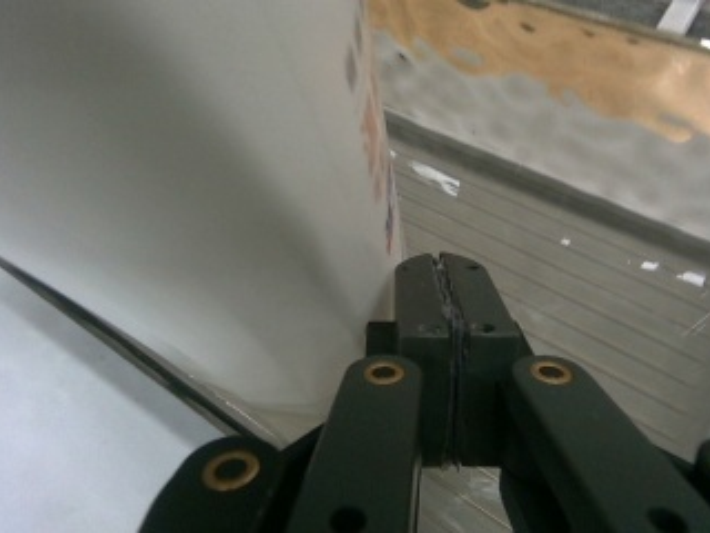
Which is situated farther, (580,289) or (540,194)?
(540,194)

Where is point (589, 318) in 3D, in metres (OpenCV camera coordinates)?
(0.086, 0.019, 0.171)

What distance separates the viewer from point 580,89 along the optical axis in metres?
0.162

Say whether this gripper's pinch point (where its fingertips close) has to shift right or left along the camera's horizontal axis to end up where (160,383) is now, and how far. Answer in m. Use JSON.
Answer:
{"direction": "left", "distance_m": 0.091}

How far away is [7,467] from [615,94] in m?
0.249

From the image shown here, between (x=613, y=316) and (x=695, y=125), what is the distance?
0.070 meters

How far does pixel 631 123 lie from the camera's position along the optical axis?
0.160 metres

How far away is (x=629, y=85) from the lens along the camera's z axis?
0.150 meters

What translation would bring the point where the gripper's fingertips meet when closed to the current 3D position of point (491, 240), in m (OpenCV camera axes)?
(0.038, -0.017, 0.082)

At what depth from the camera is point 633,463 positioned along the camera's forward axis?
0.168 feet

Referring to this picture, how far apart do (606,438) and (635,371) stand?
0.125m

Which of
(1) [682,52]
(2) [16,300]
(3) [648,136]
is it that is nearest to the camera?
(1) [682,52]

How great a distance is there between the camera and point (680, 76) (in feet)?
0.455

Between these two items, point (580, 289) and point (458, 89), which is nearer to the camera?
point (580, 289)

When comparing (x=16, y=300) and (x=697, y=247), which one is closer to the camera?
(x=697, y=247)

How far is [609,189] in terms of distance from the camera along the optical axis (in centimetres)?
18.9

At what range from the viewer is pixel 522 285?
0.181m

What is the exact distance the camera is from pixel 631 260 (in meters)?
0.178

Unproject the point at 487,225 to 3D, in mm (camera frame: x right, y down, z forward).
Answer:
(55, -17, 197)

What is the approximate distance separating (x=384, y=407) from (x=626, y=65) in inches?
5.57

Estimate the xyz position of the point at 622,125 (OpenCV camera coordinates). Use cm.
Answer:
(9.5, -5.0, 16.3)

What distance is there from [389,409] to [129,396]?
155 millimetres

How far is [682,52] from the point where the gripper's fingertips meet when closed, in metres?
0.106

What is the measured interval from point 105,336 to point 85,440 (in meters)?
0.040

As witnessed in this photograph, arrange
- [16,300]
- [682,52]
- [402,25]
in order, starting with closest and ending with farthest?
[682,52]
[402,25]
[16,300]

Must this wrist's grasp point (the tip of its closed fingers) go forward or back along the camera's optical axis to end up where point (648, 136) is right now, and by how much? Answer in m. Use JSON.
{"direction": "forward", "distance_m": 0.049}

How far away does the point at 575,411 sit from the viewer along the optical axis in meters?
0.060
